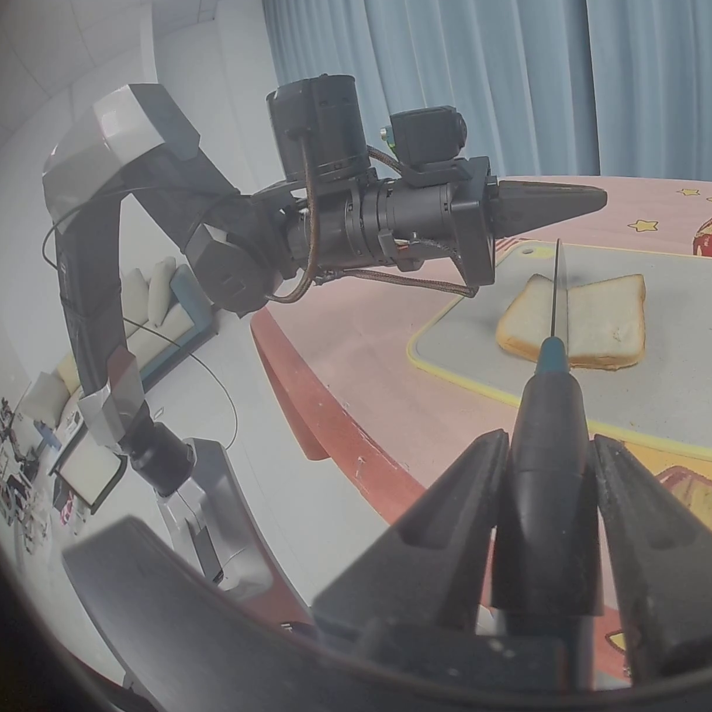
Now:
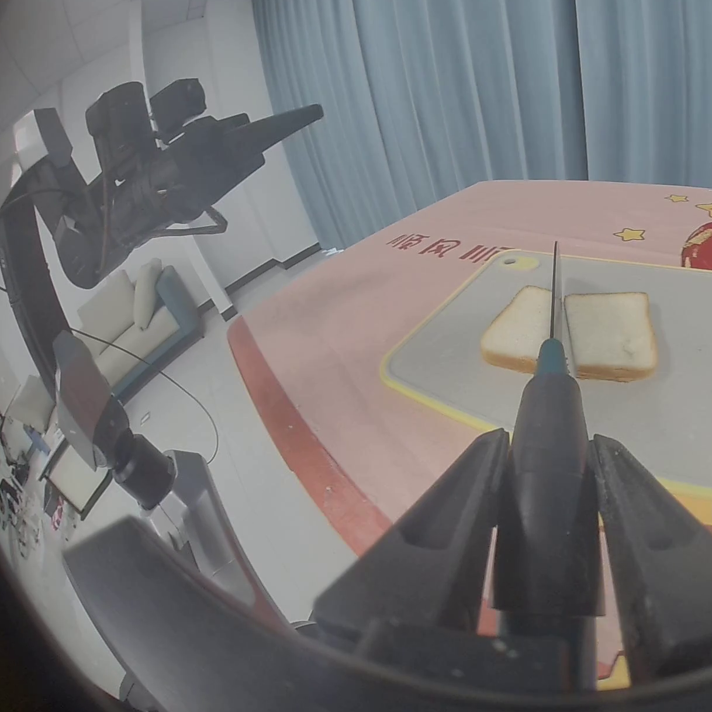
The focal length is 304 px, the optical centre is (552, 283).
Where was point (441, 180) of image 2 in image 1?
hidden
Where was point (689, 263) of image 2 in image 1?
[700, 252]
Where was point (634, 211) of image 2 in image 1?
[647, 204]
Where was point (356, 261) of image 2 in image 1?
hidden
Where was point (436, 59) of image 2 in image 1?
[449, 58]
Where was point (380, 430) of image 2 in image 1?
[410, 404]
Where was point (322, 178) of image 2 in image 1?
hidden
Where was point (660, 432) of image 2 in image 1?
[675, 401]
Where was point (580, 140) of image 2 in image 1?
[592, 137]
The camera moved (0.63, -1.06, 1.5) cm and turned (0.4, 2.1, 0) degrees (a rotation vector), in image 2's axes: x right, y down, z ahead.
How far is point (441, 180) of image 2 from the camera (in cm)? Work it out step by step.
In image 1: hidden, so can't triangulate
Estimated depth ≈ 144.7 cm
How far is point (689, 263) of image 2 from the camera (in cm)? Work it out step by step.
In image 1: (700, 252)
Lens distortion: too large to triangulate
Estimated depth ≈ 28.2 cm
